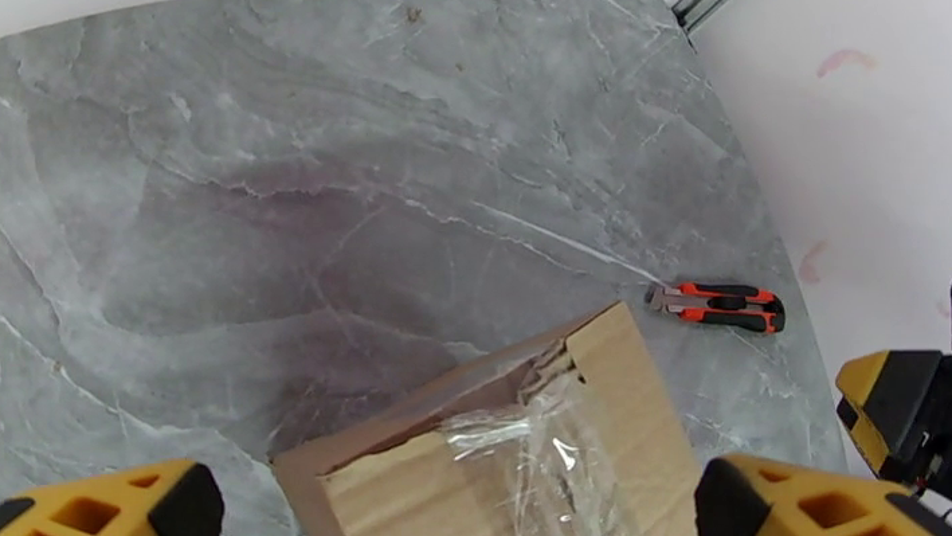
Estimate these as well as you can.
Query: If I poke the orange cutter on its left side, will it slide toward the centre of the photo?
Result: no
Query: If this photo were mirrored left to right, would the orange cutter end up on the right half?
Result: no
